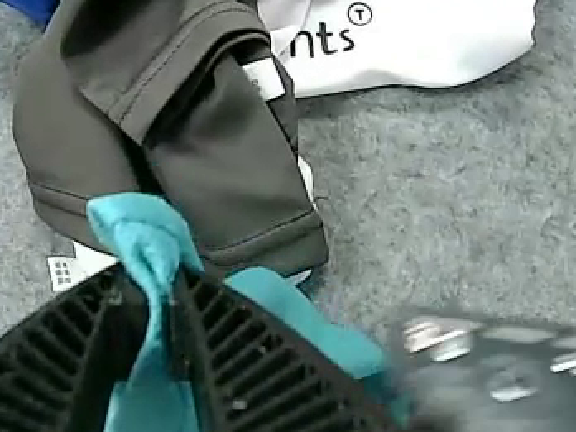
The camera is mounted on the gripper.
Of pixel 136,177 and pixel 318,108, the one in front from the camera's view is pixel 136,177.
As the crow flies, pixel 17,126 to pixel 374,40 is 6.4 inches.
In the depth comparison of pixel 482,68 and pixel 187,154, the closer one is pixel 187,154.
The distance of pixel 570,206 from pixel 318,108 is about 4.3 inches.
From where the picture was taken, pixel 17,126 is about 11.5 inches away.
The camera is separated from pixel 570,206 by 12.7 inches.
